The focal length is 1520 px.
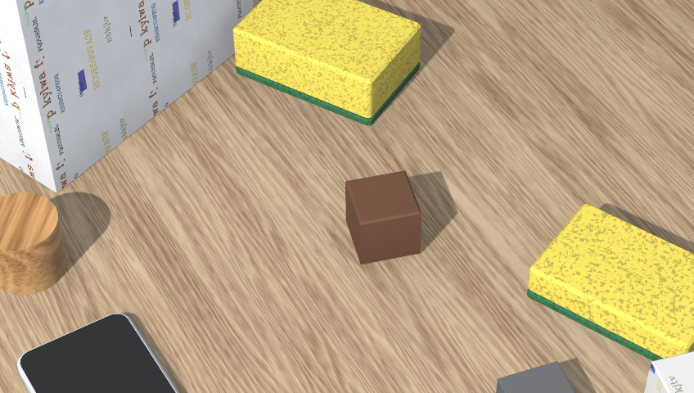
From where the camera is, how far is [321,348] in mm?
894

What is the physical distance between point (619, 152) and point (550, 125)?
0.05 meters

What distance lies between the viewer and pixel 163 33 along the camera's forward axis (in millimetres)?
999

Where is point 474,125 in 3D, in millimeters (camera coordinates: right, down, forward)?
(86, -48, 1025)

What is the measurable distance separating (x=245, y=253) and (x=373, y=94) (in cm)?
14.4

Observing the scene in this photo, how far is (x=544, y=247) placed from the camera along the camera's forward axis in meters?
0.95

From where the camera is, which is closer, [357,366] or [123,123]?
[357,366]

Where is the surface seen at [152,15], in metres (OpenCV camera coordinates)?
(-0.126, -0.117, 0.981)

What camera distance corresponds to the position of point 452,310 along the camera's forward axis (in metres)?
0.91

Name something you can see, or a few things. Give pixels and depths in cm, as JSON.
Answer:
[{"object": "block", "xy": [383, 217], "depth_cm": 91.5}, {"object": "sponge", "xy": [619, 283], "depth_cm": 89.2}]

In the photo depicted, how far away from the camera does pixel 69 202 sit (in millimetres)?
979

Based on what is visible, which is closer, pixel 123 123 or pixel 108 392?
pixel 108 392

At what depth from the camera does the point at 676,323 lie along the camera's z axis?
2.856 feet

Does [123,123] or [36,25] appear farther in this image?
[123,123]

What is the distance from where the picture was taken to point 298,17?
41.06 inches

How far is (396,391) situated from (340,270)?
0.10 meters

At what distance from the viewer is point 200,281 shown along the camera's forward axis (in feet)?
3.06

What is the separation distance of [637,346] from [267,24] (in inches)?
13.37
